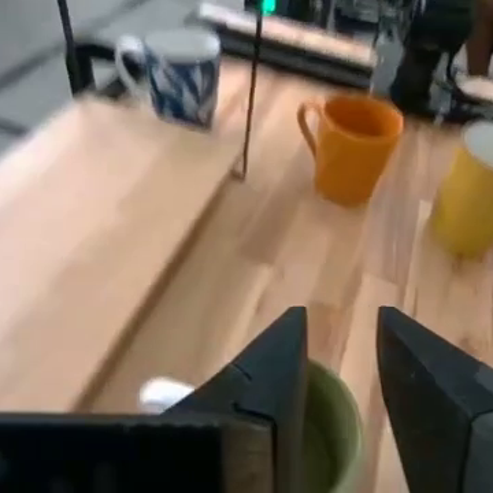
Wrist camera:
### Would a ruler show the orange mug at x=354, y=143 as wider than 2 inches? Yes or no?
yes

